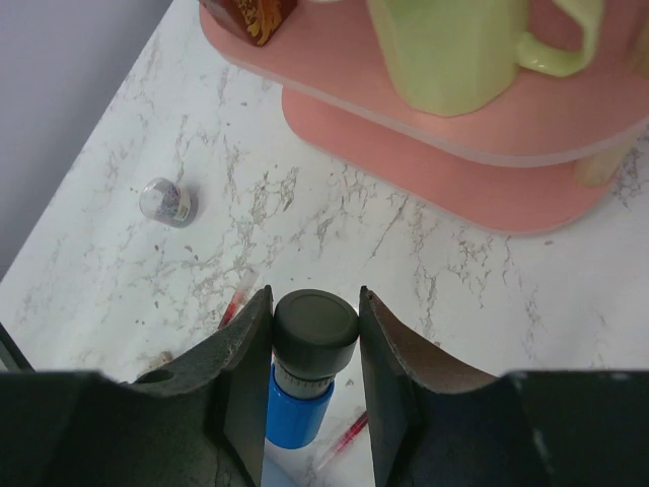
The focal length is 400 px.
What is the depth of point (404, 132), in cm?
27.6
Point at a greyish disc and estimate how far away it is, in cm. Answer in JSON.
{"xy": [166, 201], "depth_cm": 53.6}
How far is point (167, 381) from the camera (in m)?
0.068
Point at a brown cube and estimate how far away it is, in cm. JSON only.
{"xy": [247, 15], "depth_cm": 30.1}
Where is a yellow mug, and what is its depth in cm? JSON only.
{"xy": [456, 51], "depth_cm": 20.3}
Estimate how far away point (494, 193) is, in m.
0.395
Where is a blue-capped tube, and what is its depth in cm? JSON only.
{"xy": [304, 375], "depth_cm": 14.1}
